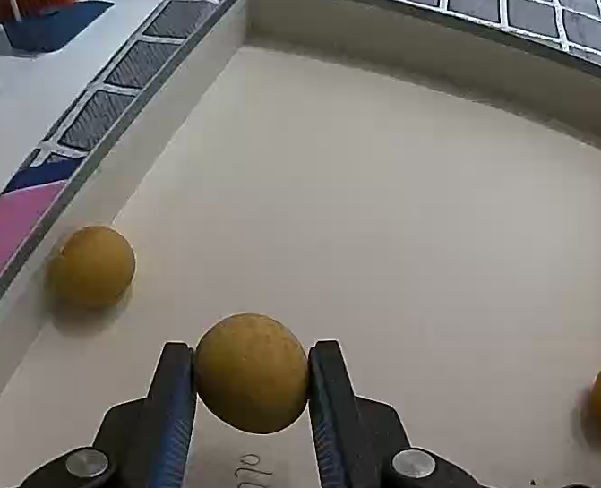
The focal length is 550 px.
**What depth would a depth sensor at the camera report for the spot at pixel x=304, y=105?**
24.2 centimetres

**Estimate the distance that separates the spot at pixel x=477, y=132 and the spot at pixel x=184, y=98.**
13.1 centimetres

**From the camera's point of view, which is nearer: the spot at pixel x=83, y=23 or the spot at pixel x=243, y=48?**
the spot at pixel x=243, y=48

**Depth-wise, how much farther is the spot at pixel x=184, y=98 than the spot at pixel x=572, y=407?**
5.8 centimetres

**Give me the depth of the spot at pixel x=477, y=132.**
23.9 centimetres

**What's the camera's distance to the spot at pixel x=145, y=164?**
20.9 centimetres

